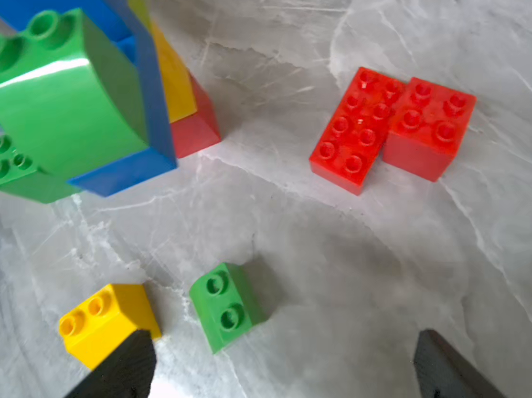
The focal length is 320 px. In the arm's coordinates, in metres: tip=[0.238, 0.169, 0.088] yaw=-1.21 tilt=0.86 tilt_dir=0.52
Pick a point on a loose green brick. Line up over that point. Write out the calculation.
Loose green brick: pixel (226, 305)
Spot straight below the gripper: (313, 330)
Error right in the image ≈ -0.039 m
Error up in the image ≈ 0.010 m
Image right, in the arm's axes = (cos(yaw), sin(yaw)) = (cos(-1.21), sin(-1.21)) = (0.353, -0.936)
Image up, in the arm's axes = (-sin(yaw), cos(yaw)) = (0.936, 0.353)
Move = error right * image right + error up * image up = -0.039 * (0.353, -0.936) + 0.010 * (0.936, 0.353) = (-0.004, 0.040) m
Target = tip + move = (0.238, 0.169) + (-0.004, 0.040) = (0.234, 0.209) m
Length of the move = sqrt((-0.004)^2 + 0.040^2) = 0.040 m
Lined up to begin with (within 0.02 m)? 0.040 >= 0.02, so no
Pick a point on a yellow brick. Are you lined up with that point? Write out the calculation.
Yellow brick: pixel (104, 321)
Spot straight below the gripper: (313, 330)
Error right in the image ≈ -0.101 m
Error up in the image ≈ 0.003 m
Image right, in the arm's axes = (cos(yaw), sin(yaw)) = (cos(-1.21), sin(-1.21)) = (0.353, -0.936)
Image up, in the arm's axes = (-sin(yaw), cos(yaw)) = (0.936, 0.353)
Move = error right * image right + error up * image up = -0.101 * (0.353, -0.936) + 0.003 * (0.936, 0.353) = (-0.033, 0.096) m
Target = tip + move = (0.238, 0.169) + (-0.033, 0.096) = (0.205, 0.265) m
Length of the move = sqrt((-0.033)^2 + 0.096^2) = 0.102 m
Lined up (within 0.02 m)? 0.102 >= 0.02, so no
